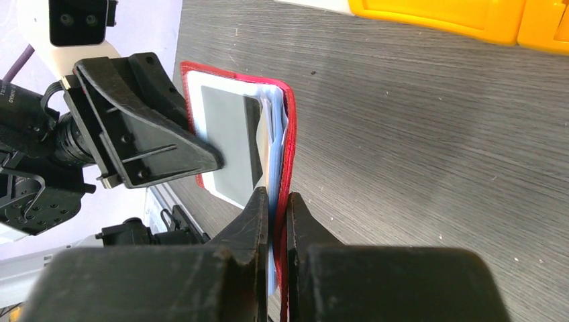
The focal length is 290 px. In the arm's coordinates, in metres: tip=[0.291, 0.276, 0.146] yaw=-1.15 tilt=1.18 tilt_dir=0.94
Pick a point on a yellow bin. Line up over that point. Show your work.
Yellow bin: at (482, 19)
Going straight down, the gripper lands at: (406, 188)
Gap right in the image ≈ 0.067 m
Gap up in the image ≈ 0.097 m
Image right, in the arm's axes = (cos(yaw), sin(yaw)) = (cos(-1.15), sin(-1.15)) = (0.408, -0.913)
Image up, in the arm's axes = (-sin(yaw), cos(yaw)) = (0.913, 0.408)
Move = gap right × image right + gap up × image up = 0.067 × (0.408, -0.913) + 0.097 × (0.913, 0.408) = (0.116, -0.022) m
Goal = tip + move = (0.291, 0.276) + (0.116, -0.022) = (0.407, 0.254) m
Distance to move = √(0.116² + (-0.022)²) = 0.118 m
Already lined up (within 0.02 m)? 0.118 ≥ 0.02, so no
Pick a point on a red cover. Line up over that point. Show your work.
Red cover: at (188, 66)
Going straight down, the gripper lands at: (406, 188)
Gap right in the image ≈ -0.072 m
Gap up in the image ≈ 0.082 m
Image right, in the arm's axes = (cos(yaw), sin(yaw)) = (cos(-1.15), sin(-1.15)) = (0.408, -0.913)
Image up, in the arm's axes = (-sin(yaw), cos(yaw)) = (0.913, 0.408)
Move = gap right × image right + gap up × image up = -0.072 × (0.408, -0.913) + 0.082 × (0.913, 0.408) = (0.045, 0.099) m
Goal = tip + move = (0.291, 0.276) + (0.045, 0.099) = (0.336, 0.375) m
Distance to move = √(0.045² + 0.099²) = 0.109 m
Already lined up (within 0.02 m)? 0.109 ≥ 0.02, so no
